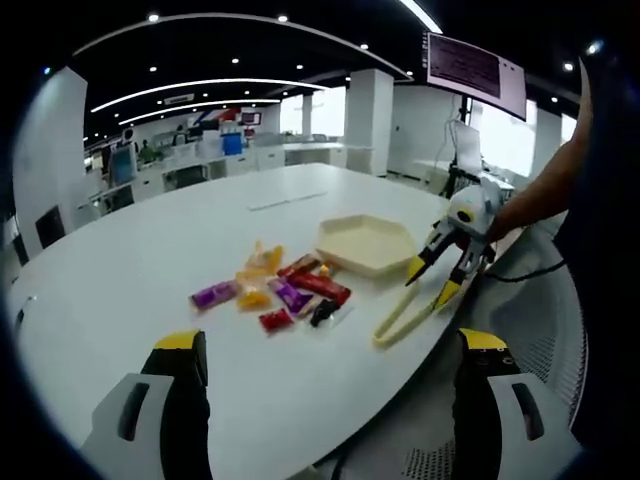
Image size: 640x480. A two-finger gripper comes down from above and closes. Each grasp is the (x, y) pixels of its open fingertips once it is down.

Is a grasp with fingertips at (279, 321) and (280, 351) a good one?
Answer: No

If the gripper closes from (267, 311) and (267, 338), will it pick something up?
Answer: Yes

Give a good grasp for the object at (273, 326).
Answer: [[254, 330], [299, 316]]

